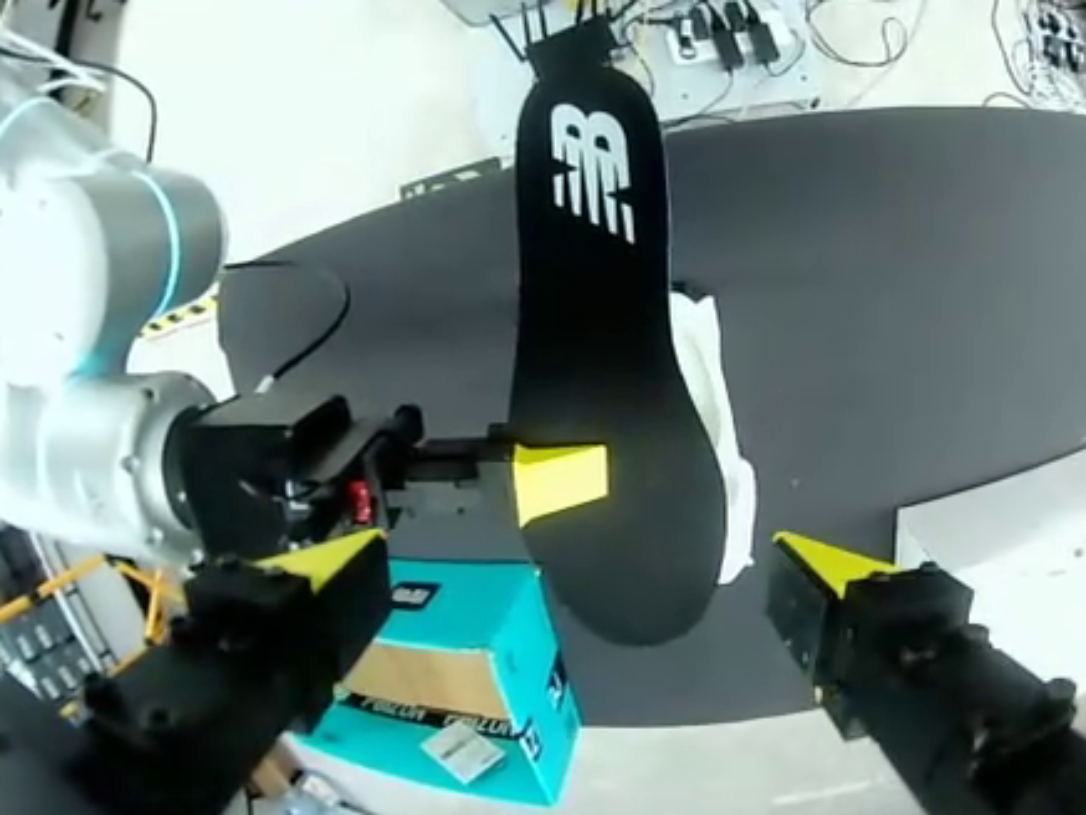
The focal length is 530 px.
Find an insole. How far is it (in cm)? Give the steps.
Pixel: (629, 562)
Edge pixels: (515, 370), (673, 349)
Apparent size = √((673 − 515)² + (370 − 349)²) = 159 px
True size ≈ 6.1 cm
Depth = focal length × true size / apparent size = 530 × 6.1 / 159 = 20.3 cm
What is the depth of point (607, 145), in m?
0.19
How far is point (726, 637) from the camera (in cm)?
53.0
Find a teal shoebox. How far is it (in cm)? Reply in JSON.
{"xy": [453, 704], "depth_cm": 63.2}
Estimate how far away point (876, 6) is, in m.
0.96
